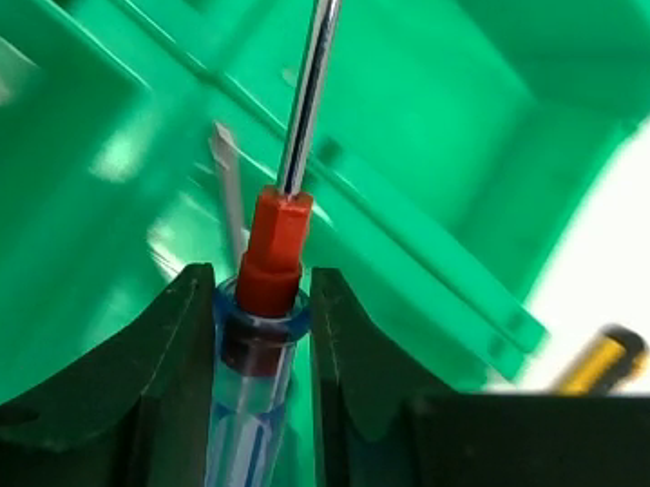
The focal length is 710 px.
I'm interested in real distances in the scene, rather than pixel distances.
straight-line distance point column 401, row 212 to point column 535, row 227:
11 centimetres.
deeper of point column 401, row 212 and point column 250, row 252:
Point column 401, row 212.
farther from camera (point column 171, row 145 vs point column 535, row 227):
Point column 535, row 227.
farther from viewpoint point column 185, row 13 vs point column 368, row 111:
Point column 368, row 111.
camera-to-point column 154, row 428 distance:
8 centimetres.
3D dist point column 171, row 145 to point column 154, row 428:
8 centimetres.
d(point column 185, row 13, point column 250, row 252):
5 centimetres.
